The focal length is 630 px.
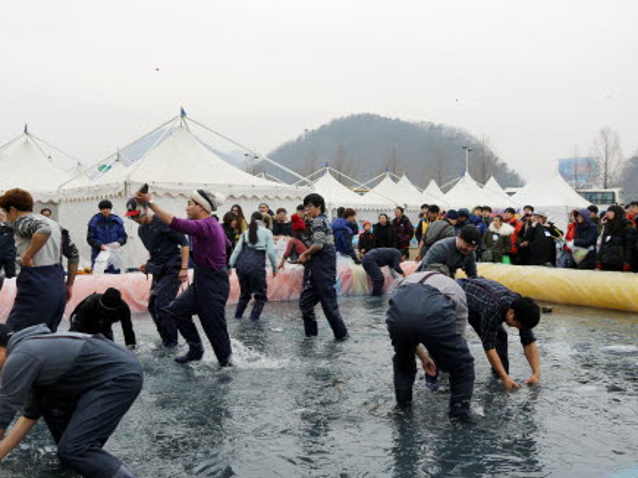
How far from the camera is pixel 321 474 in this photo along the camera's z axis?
4.15 meters

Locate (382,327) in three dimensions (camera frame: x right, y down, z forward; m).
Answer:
(0.93, 1.31, 9.36)

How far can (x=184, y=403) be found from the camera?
5565 millimetres

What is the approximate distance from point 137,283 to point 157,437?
6464 millimetres

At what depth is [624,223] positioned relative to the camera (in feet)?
37.7

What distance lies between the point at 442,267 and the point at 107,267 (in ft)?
28.9

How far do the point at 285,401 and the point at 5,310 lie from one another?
19.0 ft

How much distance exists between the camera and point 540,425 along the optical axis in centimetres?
513

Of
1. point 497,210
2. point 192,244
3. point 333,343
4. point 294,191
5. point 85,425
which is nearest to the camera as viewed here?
point 85,425

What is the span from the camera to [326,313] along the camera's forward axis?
27.2 feet

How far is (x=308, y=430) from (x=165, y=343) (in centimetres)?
354

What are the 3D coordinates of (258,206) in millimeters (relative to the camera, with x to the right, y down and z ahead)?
(-1628, -890, 16878)

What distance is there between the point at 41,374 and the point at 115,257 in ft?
31.5

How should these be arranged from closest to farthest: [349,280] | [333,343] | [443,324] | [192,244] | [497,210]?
[443,324]
[192,244]
[333,343]
[349,280]
[497,210]

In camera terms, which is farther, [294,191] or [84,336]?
[294,191]

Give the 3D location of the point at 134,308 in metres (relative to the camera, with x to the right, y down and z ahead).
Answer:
(-3.19, 1.20, 10.75)

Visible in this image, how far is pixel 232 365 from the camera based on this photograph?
6917mm

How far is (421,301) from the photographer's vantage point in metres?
4.88

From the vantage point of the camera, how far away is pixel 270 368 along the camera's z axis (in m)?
6.90

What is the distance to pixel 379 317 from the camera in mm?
10315

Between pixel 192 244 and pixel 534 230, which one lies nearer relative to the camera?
pixel 192 244

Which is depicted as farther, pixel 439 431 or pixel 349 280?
pixel 349 280

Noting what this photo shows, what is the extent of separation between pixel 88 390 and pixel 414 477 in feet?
6.97
